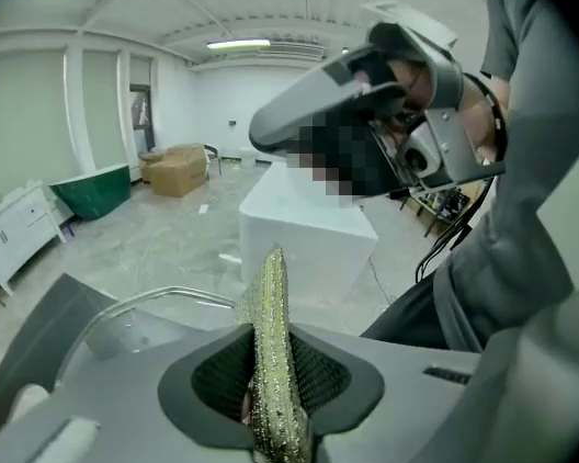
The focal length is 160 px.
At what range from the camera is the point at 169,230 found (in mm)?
1452

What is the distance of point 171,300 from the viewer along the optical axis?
87.3cm

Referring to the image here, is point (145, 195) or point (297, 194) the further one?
point (145, 195)

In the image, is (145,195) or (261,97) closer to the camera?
(145,195)

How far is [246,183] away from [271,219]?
91.35 inches

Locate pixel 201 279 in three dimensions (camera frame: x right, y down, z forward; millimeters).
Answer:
(-640, 346, 1068)

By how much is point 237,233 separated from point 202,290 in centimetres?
72.4

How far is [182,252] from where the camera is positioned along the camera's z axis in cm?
124.1

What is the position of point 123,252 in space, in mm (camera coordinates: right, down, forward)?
(-1518, 173, 1075)

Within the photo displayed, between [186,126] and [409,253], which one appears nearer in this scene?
[409,253]

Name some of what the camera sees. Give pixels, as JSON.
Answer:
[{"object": "sponge", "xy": [276, 340]}]

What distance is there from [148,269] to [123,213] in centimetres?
134.5

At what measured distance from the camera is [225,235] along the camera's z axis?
154.1cm

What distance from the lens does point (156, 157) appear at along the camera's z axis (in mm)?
2162

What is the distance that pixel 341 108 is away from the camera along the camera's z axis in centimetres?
11.5

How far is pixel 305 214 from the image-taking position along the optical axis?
918mm

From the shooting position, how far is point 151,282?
932 mm

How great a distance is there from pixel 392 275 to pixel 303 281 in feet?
3.230
